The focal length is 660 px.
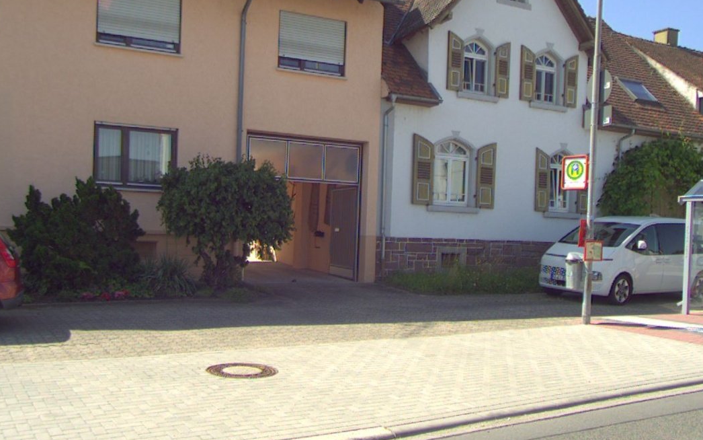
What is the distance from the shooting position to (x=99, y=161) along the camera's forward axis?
1400 centimetres

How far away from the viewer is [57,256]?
11420 mm

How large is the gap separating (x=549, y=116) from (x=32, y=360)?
15.9 m

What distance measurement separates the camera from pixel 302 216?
65.9 feet

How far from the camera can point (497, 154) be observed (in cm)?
1852

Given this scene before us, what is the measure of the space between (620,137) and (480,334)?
43.1ft

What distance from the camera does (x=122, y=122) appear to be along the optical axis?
45.0 feet

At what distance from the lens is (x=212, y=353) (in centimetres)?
789

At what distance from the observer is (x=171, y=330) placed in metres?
9.25

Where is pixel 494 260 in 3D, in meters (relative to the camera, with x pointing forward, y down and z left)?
(18.48, 1.08, -3.92)

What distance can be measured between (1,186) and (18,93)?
5.85 feet

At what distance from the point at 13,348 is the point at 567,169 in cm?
949

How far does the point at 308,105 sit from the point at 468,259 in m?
5.97

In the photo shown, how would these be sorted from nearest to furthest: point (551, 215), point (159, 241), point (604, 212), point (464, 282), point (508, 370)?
1. point (508, 370)
2. point (159, 241)
3. point (464, 282)
4. point (604, 212)
5. point (551, 215)

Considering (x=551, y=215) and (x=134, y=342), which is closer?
(x=134, y=342)

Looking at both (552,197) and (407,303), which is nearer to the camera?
(407,303)

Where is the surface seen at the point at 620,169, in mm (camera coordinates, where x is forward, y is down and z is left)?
(19965, -1391, -7838)

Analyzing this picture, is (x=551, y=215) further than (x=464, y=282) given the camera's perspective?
Yes

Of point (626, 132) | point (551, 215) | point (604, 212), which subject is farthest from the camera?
point (626, 132)

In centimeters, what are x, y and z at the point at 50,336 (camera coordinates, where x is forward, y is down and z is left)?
(819, 143, 384)

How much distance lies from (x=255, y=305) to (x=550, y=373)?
5.87m

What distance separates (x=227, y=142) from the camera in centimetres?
1482

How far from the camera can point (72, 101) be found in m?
13.2
